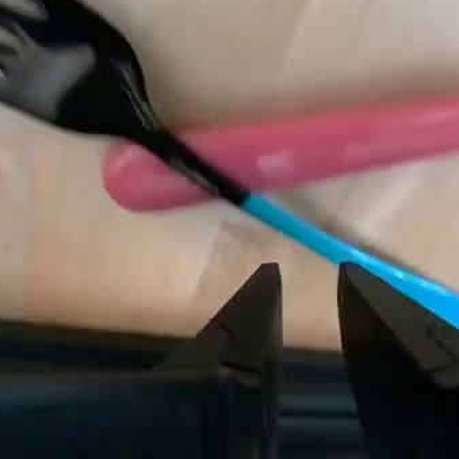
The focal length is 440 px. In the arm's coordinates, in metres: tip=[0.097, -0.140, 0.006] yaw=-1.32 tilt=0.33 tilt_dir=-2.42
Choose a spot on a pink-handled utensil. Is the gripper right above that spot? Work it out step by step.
Pink-handled utensil: pixel (356, 138)
Spot straight below the gripper: (288, 242)
Offset right in the image: about 0.013 m
Offset up in the image: about 0.034 m
Image right, in the arm's axes = (cos(yaw), sin(yaw)) = (cos(-1.32), sin(-1.32)) = (0.248, -0.969)
Image up, in the arm's axes = (-sin(yaw), cos(yaw)) = (0.969, 0.248)
Move = offset right * image right + offset up * image up = 0.013 * (0.248, -0.969) + 0.034 * (0.969, 0.248) = (0.036, -0.004) m
Target = tip + move = (0.097, -0.140) + (0.036, -0.004) = (0.133, -0.144) m
Length of the move = sqrt(0.036^2 + (-0.004)^2) = 0.036 m
Lined up (within 0.02 m)? 0.036 >= 0.02, so no
